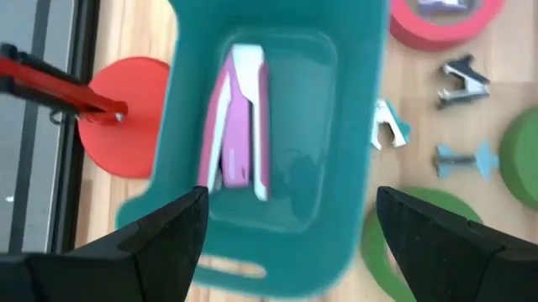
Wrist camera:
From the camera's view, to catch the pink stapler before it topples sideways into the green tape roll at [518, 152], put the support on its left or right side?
Right
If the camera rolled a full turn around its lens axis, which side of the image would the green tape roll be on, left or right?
Right
